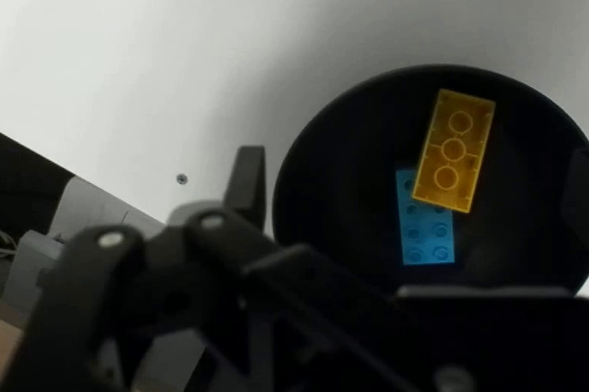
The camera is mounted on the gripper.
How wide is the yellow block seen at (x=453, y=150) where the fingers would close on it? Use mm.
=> 31 millimeters.
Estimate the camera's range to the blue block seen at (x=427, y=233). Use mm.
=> 340 millimeters.
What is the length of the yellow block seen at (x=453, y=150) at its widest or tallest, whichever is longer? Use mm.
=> 62 millimeters.
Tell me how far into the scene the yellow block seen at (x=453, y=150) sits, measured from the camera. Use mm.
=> 296 millimeters.
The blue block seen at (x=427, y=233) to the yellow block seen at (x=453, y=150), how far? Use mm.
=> 68 millimeters.
